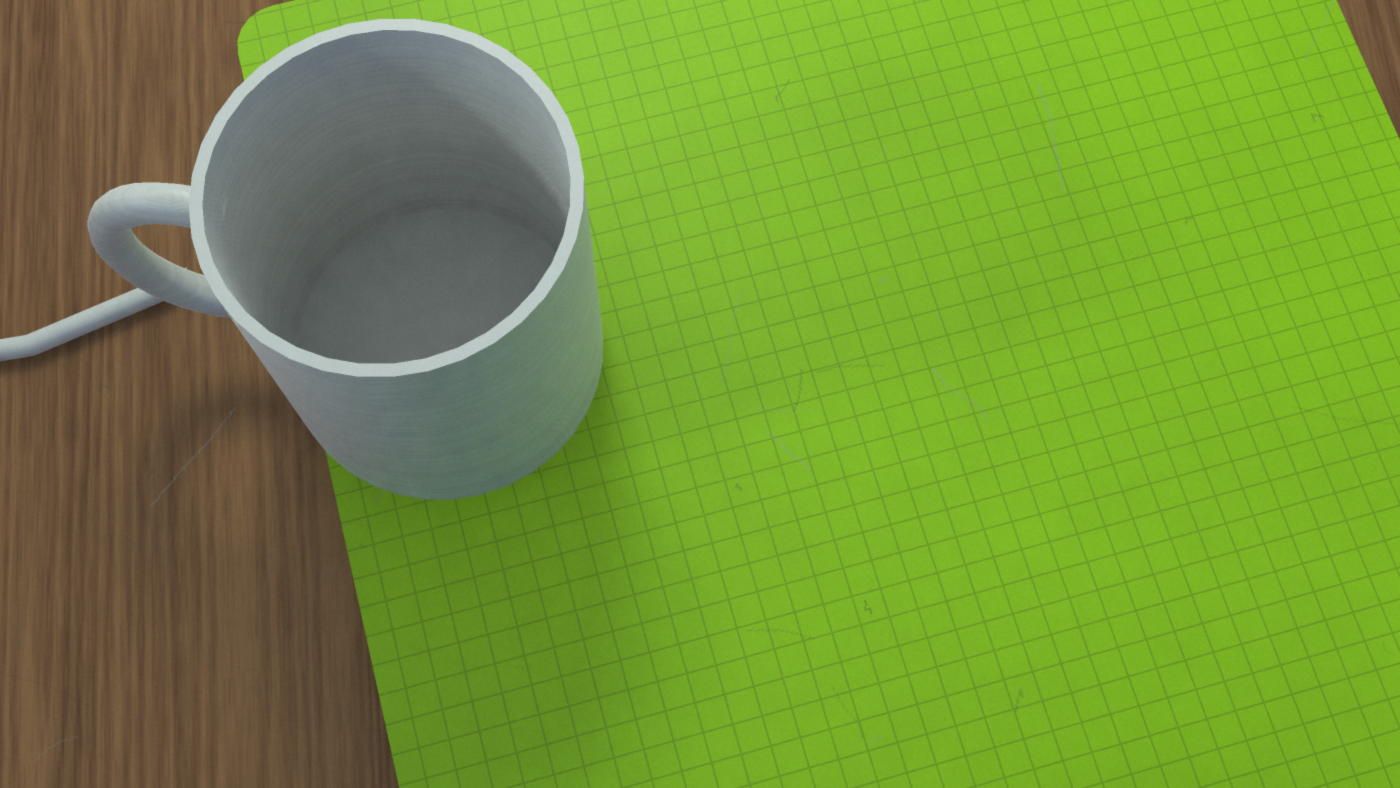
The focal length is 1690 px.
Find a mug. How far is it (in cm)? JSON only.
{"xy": [392, 252], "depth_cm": 48.2}
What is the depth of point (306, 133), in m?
0.420
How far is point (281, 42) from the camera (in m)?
0.507
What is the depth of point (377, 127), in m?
0.435
